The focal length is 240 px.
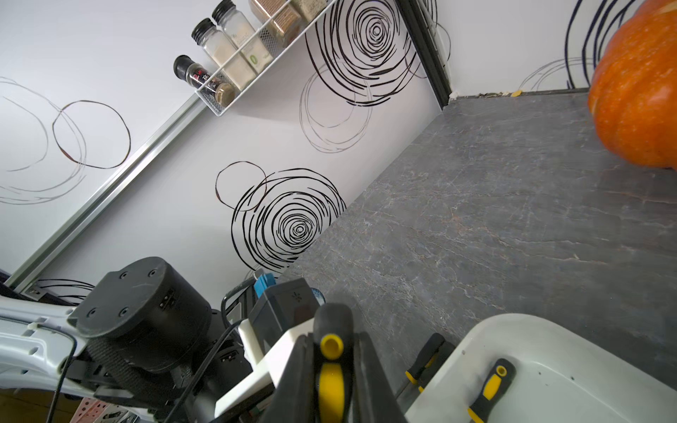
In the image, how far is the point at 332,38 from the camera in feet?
1.792

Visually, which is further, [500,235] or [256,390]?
[500,235]

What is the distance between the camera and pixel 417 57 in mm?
628

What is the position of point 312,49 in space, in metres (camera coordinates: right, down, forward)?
(-0.043, -0.343, 0.539)

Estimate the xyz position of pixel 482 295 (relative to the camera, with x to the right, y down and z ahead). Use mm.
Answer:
(188, 99, 295)

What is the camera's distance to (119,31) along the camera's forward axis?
41.9 cm

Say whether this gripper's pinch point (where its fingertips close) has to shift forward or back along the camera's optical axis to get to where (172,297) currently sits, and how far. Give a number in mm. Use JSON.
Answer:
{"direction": "forward", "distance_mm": 63}

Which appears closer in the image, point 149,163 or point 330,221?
point 149,163

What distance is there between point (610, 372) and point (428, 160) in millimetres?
418

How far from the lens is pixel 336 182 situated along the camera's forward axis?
659mm

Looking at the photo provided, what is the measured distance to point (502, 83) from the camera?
0.532m

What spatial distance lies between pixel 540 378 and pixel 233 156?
1.961 ft

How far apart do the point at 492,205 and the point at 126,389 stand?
460 mm

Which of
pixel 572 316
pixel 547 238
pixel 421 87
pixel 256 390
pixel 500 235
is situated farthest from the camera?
pixel 421 87

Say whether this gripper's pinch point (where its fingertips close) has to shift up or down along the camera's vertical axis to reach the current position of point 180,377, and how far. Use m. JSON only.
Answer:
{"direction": "down", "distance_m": 0.066}

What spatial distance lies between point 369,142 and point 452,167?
0.817 feet

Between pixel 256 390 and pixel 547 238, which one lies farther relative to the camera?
pixel 547 238

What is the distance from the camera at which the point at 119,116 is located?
1.496 ft

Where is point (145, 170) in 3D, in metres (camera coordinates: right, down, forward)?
(-0.393, -0.079, 0.498)

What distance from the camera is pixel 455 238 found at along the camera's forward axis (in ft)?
1.208

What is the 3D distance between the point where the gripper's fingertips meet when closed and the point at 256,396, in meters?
0.093

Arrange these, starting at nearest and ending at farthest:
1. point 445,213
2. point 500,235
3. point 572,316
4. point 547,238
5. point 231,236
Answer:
point 572,316 < point 547,238 < point 500,235 < point 445,213 < point 231,236

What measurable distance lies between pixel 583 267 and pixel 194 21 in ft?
2.253

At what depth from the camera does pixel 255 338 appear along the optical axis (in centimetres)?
13.6

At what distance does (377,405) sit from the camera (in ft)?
0.197

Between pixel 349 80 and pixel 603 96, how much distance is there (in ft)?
1.504

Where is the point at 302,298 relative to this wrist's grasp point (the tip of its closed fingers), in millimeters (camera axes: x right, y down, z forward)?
(-18, -3, 41)
